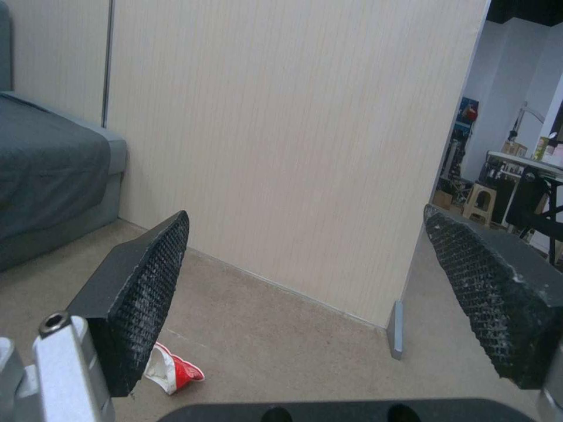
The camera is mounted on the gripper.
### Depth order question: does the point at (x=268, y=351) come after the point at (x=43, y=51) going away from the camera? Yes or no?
no

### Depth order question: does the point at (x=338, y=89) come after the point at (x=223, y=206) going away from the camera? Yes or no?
no

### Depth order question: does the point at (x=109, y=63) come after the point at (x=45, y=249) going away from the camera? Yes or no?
yes

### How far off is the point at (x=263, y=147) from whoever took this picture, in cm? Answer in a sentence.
The point at (x=263, y=147) lies at roughly 107.4 centimetres from the camera.

